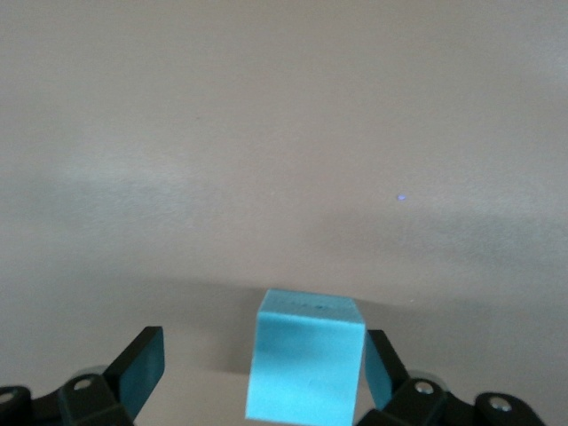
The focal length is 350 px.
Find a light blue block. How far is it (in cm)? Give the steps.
Position in the image: (311, 335)
Edges: (254, 352), (359, 365)
Apparent size = √((359 - 254)² + (365 - 352)²) = 106 px
Real size ≈ 5.9 cm
Depth = focal length × real size / apparent size = 350 × 5.9 / 106 = 19.5 cm
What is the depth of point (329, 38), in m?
0.242
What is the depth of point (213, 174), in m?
0.247
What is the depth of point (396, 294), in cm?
24.2
